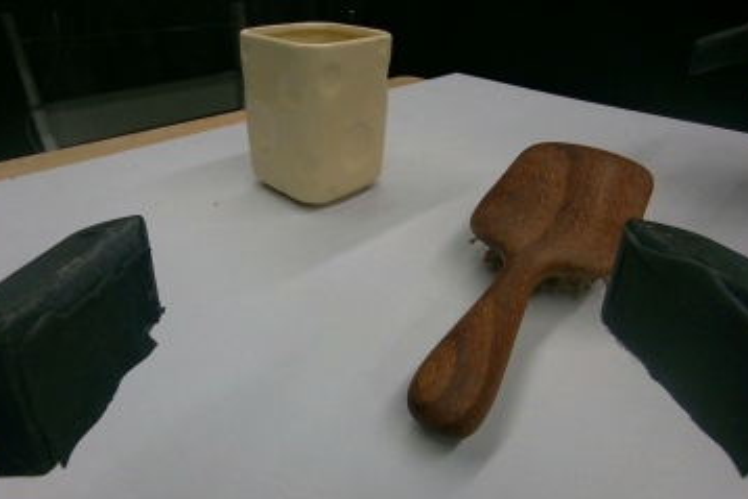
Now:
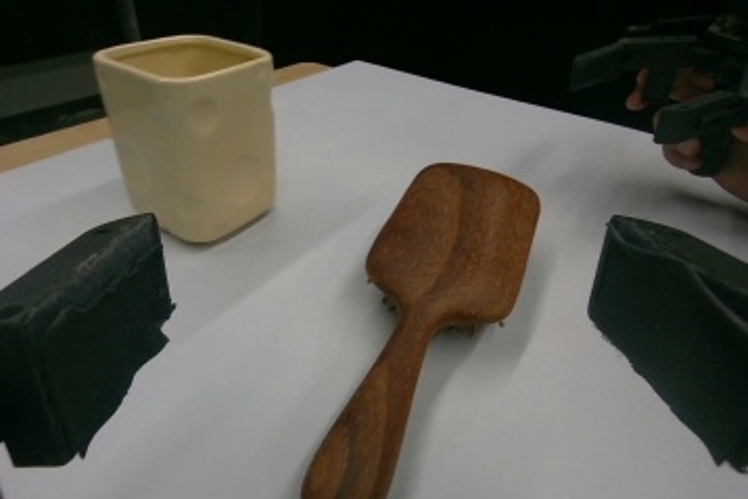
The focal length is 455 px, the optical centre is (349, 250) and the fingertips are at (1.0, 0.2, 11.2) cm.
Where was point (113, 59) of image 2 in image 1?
[256, 33]
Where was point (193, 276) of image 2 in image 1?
[303, 231]
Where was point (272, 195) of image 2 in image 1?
[378, 171]
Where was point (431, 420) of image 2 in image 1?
[533, 361]
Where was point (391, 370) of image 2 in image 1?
[497, 302]
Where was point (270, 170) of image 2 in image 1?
[379, 145]
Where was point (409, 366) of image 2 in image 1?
[515, 302]
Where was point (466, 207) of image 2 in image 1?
[575, 176]
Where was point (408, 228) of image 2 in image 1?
[514, 191]
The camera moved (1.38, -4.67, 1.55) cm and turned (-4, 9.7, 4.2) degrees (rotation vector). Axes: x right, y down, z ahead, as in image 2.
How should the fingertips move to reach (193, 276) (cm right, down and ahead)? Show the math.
In image 1: (303, 231)
Lens distortion: small
With the camera's turn undone = (303, 231) rotated by (4, -9.7, -4.2) degrees = (220, 204)
Shift in y = 204 - 276 = -72 px
Pixels from centre = 204 - 250 = -46 px
Depth = (focal length * move down - pixels from centre * move ahead) / shift = (455 * (-4.67) - (-46) * 1.55) / (-72) = (-2124.85 - (-71.3)) / (-72) = -2053.55 / (-72) = 28.5 cm
Right of the camera = (x - centre x) * depth / focal length = (193 - 349) * 28.5 / 455 = -9.8 cm
Down from the camera = (y - centre y) * depth / focal length = (276 - 250) * 28.5 / 455 = 1.6 cm
Offset = (right, down, depth) - fingertips = (-9.8, 1.6, 28.5) - (1.0, 0.2, 11.2) = (-10.8, 1.4, 17.3) cm
Is that point where the fingertips would close? no
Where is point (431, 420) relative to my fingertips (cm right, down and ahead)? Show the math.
In image 1: (533, 361)
Lens distortion: small
With the camera's turn undone = (533, 361) rotated by (4, -9.7, -4.2) degrees = (453, 313)
Shift in y = 313 - 420 = -107 px
Pixels from centre = 313 - 250 = 63 px
Depth = (focal length * move down - pixels from centre * move ahead) / shift = (455 * (-4.67) - 63 * 1.55) / (-107) = (-2124.85 - 97.65) / (-107) = -2222.5 / (-107) = 20.8 cm
Right of the camera = (x - centre x) * depth / focal length = (431 - 349) * 20.8 / 455 = 3.7 cm
Down from the camera = (y - centre y) * depth / focal length = (420 - 250) * 20.8 / 455 = 7.8 cm
Offset = (right, down, depth) - fingertips = (3.7, 7.8, 20.8) - (1.0, 0.2, 11.2) = (2.7, 7.6, 9.6) cm
Is that point where the fingertips would close? no
